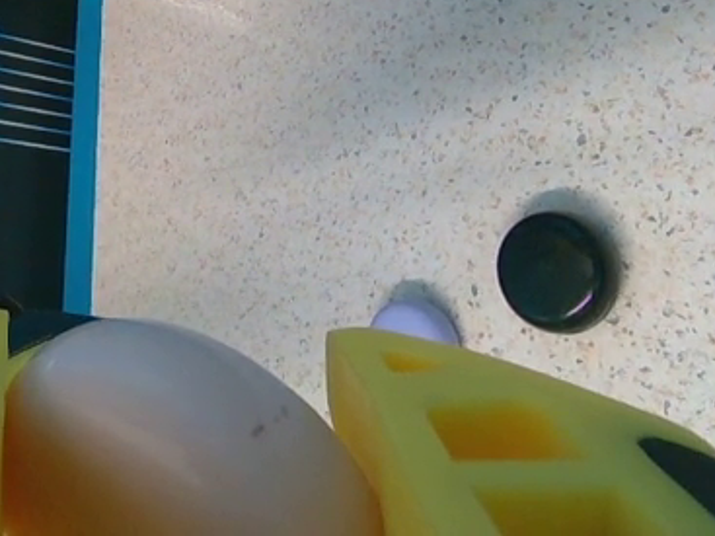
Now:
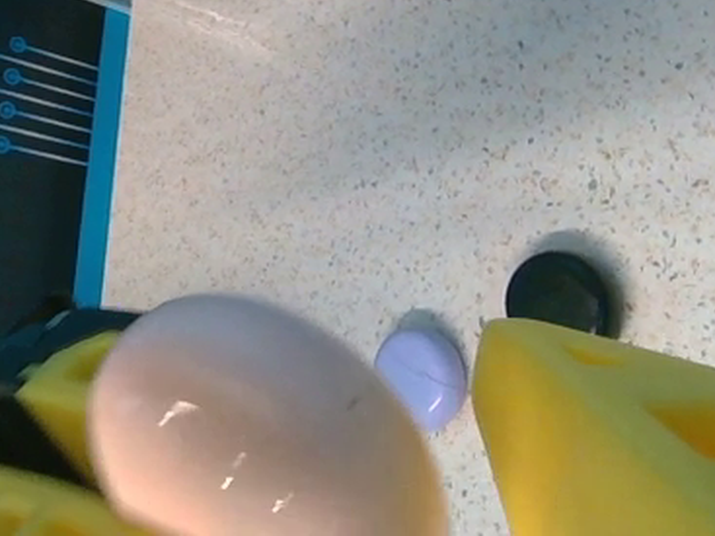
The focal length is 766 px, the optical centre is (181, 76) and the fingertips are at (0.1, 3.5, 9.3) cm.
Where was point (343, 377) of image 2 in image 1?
[252, 403]
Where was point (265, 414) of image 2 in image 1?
[164, 456]
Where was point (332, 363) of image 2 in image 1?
[241, 390]
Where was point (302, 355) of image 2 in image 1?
[212, 386]
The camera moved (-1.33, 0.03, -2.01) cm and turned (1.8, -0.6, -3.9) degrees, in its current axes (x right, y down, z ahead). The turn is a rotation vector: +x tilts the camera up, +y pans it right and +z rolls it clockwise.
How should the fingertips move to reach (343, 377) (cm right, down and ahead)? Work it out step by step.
Same point in image 1: (252, 403)
Lens distortion: small
Corrected for the turn = (252, 403) rotated by (-1.8, 0.6, 3.9) degrees = (238, 437)
Shift in x = 238 - 343 = -105 px
Pixels from centre = 238 - 181 = 57 px
Depth = (focal length * move right - pixels from centre * move ahead) / shift = (766 * (-1.33) - 57 * (-2.01)) / (-105) = (-1018.78 - (-114.57)) / (-105) = -904.21 / (-105) = 8.6 cm
Right of the camera = (x - centre x) * depth / focal length = (343 - 181) * 8.6 / 766 = 1.8 cm
Down from the camera = (y - centre y) * depth / focal length = (377 - 76) * 8.6 / 766 = 3.4 cm
Offset = (right, down, depth) - fingertips = (1.8, 3.4, 8.6) - (0.1, 3.5, 9.3) = (1.7, -0.1, -0.7) cm
If I closed now, would that point be between the fingertips? yes
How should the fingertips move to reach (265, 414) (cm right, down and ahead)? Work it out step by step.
Same point in image 1: (164, 456)
Lens distortion: small
Corrected for the turn = (164, 456) rotated by (-1.8, 0.6, 3.9) degrees = (145, 485)
Shift in x = 145 - 265 = -120 px
Pixels from centre = 145 - 181 = -36 px
Depth = (focal length * move right - pixels from centre * move ahead) / shift = (766 * (-1.33) - (-36) * (-2.01)) / (-120) = (-1018.78 - 72.36) / (-120) = -1091.14 / (-120) = 9.1 cm
Right of the camera = (x - centre x) * depth / focal length = (265 - 181) * 9.1 / 766 = 1.0 cm
Down from the camera = (y - centre y) * depth / focal length = (414 - 76) * 9.1 / 766 = 4.0 cm
Offset = (right, down, depth) - fingertips = (1.0, 4.0, 9.1) - (0.1, 3.5, 9.3) = (0.9, 0.5, -0.2) cm
If I closed now, would that point be between the fingertips? yes
